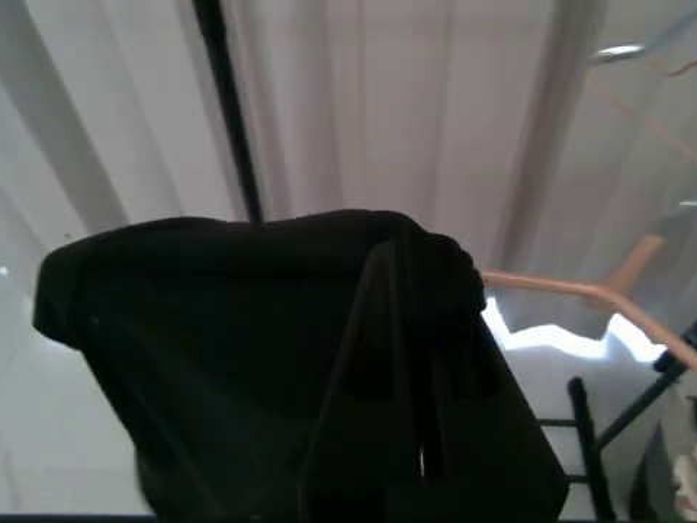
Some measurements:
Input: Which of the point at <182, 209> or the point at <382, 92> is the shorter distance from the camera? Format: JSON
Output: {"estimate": "point at <382, 92>"}
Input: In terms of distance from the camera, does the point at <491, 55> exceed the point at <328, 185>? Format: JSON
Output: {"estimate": false}
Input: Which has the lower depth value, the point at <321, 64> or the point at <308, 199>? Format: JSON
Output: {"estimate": "point at <321, 64>"}
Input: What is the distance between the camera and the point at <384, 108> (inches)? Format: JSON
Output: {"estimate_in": 37.2}
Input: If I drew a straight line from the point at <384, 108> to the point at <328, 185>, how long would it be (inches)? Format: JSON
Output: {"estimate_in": 10.1}
